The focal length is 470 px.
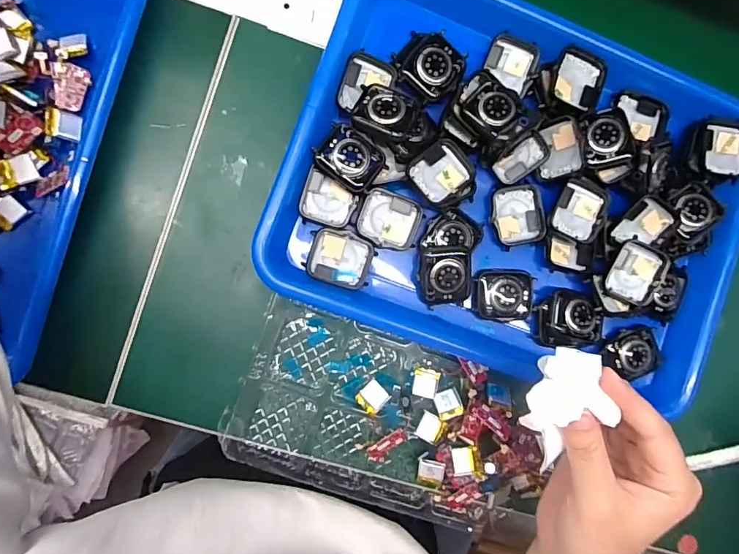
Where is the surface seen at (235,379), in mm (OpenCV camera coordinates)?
(-97, 74, 342)

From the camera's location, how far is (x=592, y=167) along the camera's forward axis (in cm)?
33.2

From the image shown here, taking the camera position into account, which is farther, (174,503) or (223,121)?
(223,121)

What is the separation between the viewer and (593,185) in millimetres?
338

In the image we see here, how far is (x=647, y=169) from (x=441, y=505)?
286 millimetres

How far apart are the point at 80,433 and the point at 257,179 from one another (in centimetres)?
71.8

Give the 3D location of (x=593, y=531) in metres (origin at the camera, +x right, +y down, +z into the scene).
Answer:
(0.118, 0.135, 0.249)

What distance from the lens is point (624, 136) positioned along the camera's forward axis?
1.073 ft

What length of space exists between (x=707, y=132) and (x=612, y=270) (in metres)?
0.13

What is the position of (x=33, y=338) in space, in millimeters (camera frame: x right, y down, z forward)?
(-215, 39, 303)

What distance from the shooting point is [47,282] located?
30.3cm

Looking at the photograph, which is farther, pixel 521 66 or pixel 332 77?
pixel 521 66

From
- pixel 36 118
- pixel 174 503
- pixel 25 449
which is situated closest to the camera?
pixel 174 503

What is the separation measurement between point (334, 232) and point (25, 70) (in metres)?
0.23

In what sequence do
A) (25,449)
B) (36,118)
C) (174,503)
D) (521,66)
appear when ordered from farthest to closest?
(25,449), (521,66), (36,118), (174,503)

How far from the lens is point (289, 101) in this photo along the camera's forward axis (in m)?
0.35

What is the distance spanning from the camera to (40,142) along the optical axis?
31.6 centimetres

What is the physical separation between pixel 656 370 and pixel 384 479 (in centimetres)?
21.9

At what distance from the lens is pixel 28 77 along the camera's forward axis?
0.31m

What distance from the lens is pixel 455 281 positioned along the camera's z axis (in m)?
0.33

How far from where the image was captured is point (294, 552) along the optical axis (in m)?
0.29

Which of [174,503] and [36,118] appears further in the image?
[36,118]

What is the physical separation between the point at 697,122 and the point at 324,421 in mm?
355
